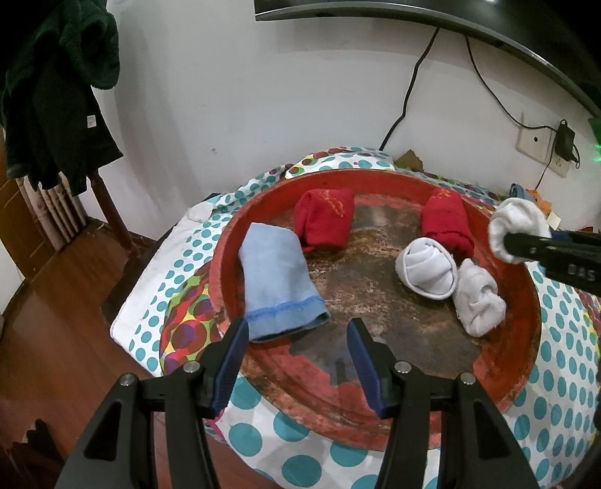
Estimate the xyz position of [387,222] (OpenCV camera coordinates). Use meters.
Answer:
(0.114, -0.047, 0.274)

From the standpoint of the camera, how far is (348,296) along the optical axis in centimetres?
19.8

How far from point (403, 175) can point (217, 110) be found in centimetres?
48.9

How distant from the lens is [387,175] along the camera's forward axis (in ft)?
0.98

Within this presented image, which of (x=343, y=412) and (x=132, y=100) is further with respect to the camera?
(x=132, y=100)

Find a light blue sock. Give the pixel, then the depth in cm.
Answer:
[278,278], 17.0 cm

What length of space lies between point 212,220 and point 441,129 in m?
0.57

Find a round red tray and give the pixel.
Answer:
(522, 361)

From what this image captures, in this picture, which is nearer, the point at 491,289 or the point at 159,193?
the point at 491,289

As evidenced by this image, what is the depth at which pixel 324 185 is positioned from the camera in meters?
0.31

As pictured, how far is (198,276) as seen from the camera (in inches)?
9.72

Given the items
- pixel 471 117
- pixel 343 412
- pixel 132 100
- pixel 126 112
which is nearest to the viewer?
pixel 343 412

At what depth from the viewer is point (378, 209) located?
0.963ft

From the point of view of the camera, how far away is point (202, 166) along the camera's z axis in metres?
0.64

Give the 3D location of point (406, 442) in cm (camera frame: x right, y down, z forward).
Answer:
(2.9, 4.8, 4.2)

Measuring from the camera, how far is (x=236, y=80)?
41.2cm

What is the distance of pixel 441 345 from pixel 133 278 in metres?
0.56

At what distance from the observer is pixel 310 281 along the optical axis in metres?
0.20

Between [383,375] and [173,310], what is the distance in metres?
0.21
